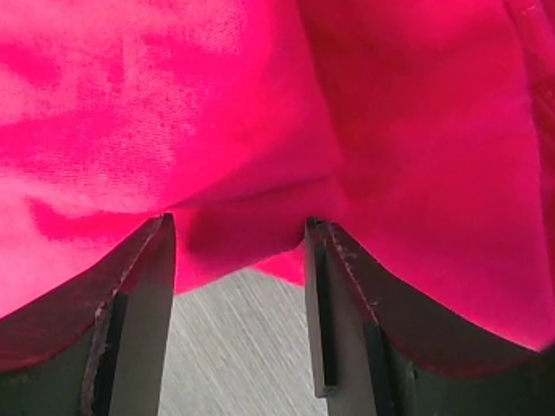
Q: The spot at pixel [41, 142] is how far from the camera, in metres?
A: Depth: 0.172 metres.
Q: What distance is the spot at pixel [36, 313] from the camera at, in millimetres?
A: 89 millimetres or so.
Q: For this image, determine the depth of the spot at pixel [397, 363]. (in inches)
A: 2.9 inches or so.
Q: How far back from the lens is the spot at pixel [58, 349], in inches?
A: It's 2.8 inches away.
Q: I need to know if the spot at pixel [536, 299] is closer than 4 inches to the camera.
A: No.
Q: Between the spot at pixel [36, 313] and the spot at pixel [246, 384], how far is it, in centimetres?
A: ~18.1 centimetres
